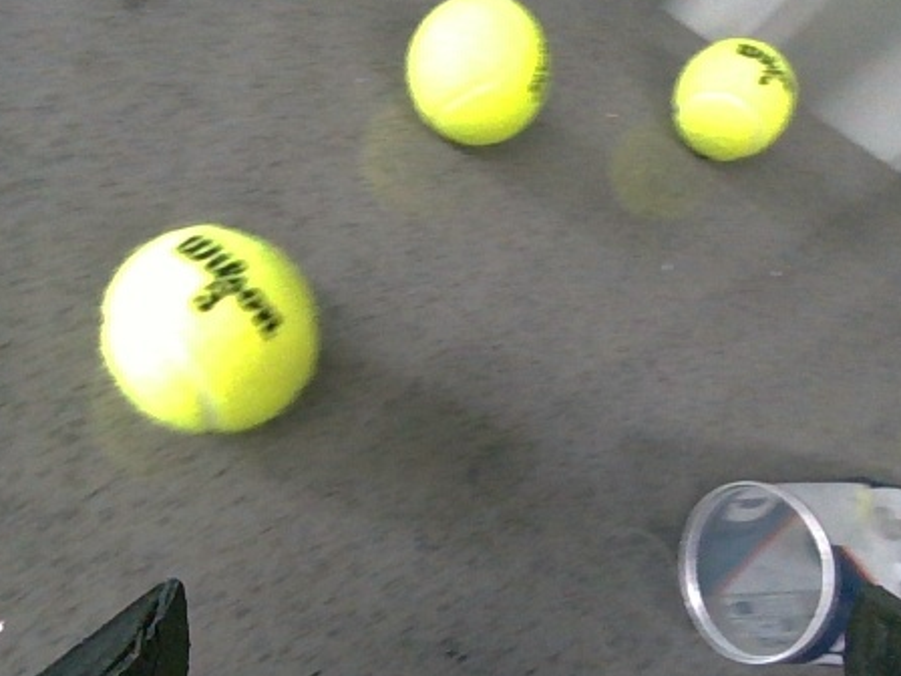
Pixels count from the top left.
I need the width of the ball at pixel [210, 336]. 0.067 m.
